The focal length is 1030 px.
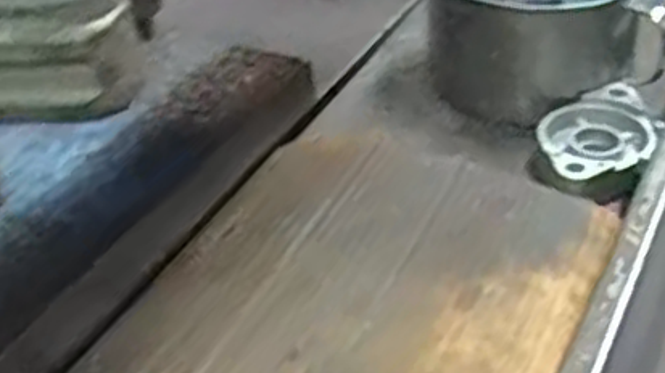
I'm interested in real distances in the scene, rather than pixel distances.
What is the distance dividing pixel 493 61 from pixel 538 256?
0.501ft

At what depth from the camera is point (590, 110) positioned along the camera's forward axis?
591mm

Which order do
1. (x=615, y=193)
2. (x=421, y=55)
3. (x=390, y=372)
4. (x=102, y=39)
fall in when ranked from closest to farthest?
1. (x=102, y=39)
2. (x=390, y=372)
3. (x=615, y=193)
4. (x=421, y=55)

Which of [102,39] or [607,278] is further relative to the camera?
[607,278]

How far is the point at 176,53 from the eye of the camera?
2.045 ft

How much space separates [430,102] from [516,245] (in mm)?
170

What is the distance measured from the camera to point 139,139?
0.552 meters

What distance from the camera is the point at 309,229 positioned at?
0.501 metres

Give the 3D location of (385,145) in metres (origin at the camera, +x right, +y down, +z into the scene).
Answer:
(0.029, -0.022, 0.562)

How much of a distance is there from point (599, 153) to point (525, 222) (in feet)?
0.269

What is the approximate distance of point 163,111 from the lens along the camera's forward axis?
570 millimetres

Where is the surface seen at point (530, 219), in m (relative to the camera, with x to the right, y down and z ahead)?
(0.098, 0.017, 0.506)

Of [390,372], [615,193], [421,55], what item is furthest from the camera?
[421,55]

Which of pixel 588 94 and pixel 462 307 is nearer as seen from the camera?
pixel 462 307

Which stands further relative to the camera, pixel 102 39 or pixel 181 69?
pixel 181 69

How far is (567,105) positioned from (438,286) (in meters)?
0.179

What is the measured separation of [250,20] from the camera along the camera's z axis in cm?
80.7

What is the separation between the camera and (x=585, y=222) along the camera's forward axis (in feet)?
1.673

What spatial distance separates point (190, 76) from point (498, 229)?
19.9 cm

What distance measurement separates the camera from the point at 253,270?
489mm

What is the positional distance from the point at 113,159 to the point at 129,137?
2.0 cm

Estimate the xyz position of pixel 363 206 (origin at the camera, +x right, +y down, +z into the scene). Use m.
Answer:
(0.015, 0.010, 0.508)

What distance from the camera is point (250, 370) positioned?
0.441 metres
